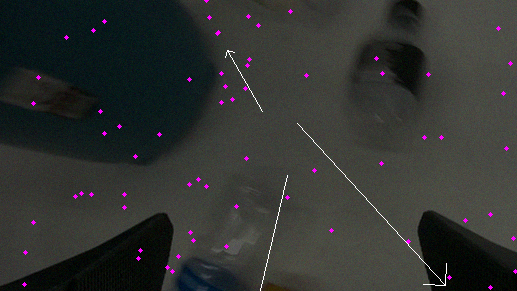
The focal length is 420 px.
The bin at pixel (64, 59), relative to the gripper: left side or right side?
Left.

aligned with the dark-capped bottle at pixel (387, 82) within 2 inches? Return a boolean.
False

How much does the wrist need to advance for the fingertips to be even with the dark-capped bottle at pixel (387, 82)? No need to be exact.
7 inches.

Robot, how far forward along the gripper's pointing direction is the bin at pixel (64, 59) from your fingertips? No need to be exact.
6 inches.

